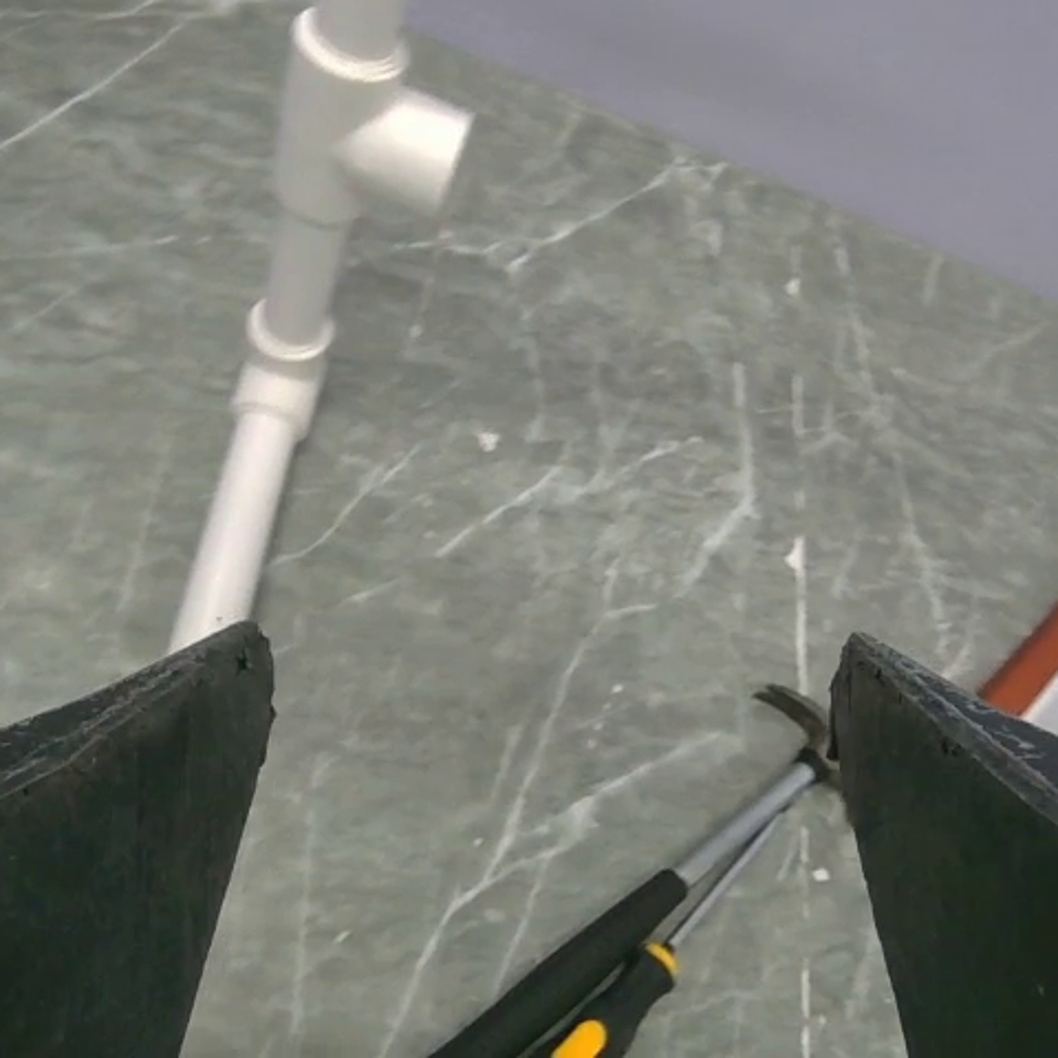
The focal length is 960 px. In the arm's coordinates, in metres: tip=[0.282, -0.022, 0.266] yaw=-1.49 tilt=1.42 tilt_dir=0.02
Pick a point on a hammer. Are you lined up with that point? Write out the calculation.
Hammer: pixel (735, 836)
Where the gripper would land if lowered straight down: (307, 891)
Gap right in the image ≈ 0.180 m
Gap up in the image ≈ 0.036 m
Image right, in the arm's axes = (cos(yaw), sin(yaw)) = (cos(-1.49), sin(-1.49)) = (0.081, -0.997)
Image up, in the arm's axes = (-sin(yaw), cos(yaw)) = (0.997, 0.081)
Move = gap right * image right + gap up * image up = 0.180 * (0.081, -0.997) + 0.036 * (0.997, 0.081) = (0.050, -0.177) m
New position = tip + move = (0.282, -0.022) + (0.050, -0.177) = (0.332, -0.199) m
Length of the move = sqrt(0.050^2 + (-0.177)^2) = 0.184 m
Lined up (within 0.02 m)? 0.184 >= 0.02, so no
